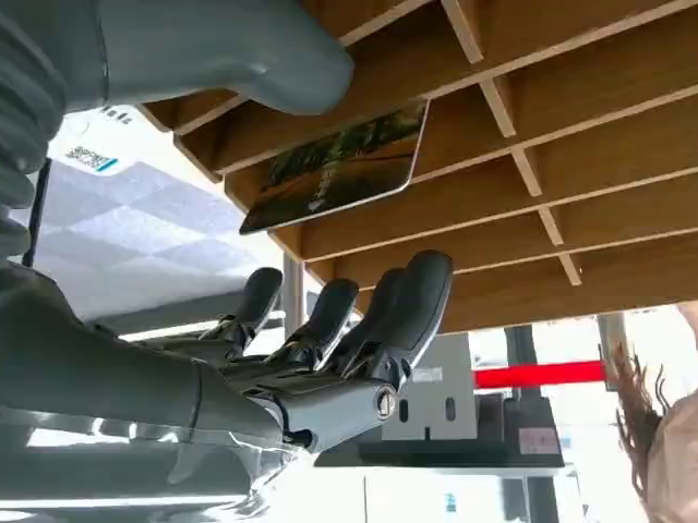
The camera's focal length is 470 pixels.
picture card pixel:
(336,165)
